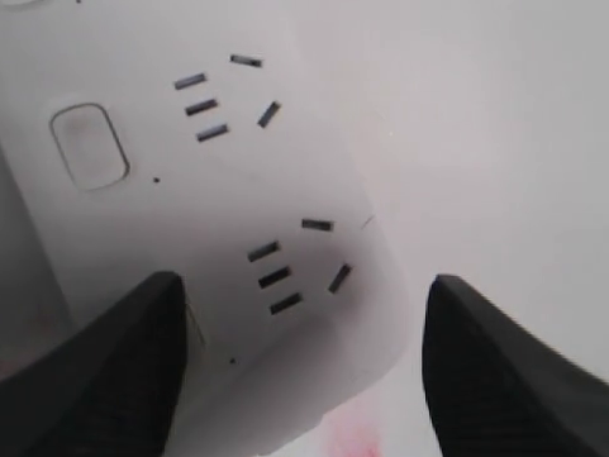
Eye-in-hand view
Q1. Camera-to-point (310,82) range?
[1] 28.2 cm
[2] 52.7 cm
[3] 15.1 cm
A1. 3

Q2. What's the depth to the switches at (90,146)?
[1] 13.1 cm
[2] 6.6 cm
[3] 1.7 cm
[4] 3.4 cm
A2. 1

Q3. How far would I have to move to get from the switches at (90,146) to the power strip at (275,217) in a straight line?
[1] 2.8 cm
[2] 4.3 cm
[3] 1.9 cm
A3. 2

Q4. Point (284,104) from point (174,357), distance?
[1] 10.9 cm
[2] 6.5 cm
A4. 2

Q5. For this image, determine the depth of the power strip at (275,217).
[1] 14.4 cm
[2] 3.9 cm
[3] 2.1 cm
[4] 7.5 cm
A5. 1

